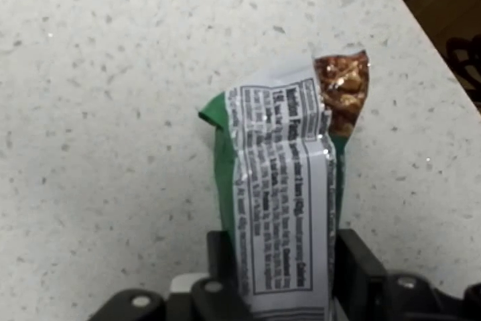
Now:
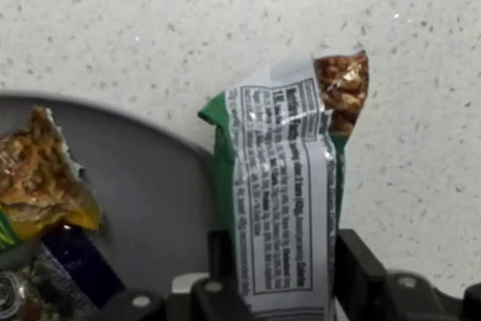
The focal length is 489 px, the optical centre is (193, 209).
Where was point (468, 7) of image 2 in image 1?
hidden
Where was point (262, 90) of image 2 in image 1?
moved
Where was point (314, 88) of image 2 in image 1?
moved
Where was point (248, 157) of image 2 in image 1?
moved
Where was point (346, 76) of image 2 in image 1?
moved
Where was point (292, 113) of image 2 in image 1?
moved
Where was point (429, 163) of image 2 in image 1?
hidden
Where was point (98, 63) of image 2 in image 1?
out of view
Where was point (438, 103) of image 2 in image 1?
hidden
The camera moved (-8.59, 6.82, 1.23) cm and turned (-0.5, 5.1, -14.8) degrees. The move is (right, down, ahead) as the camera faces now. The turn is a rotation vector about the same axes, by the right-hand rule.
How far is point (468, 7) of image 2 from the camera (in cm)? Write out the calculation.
Match in image 1: hidden, so can't triangulate
Depth by eye ≈ 18.9 cm
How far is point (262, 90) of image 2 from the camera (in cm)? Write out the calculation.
Match in image 1: it moved, so can't triangulate
Depth by eye ≈ 15.1 cm
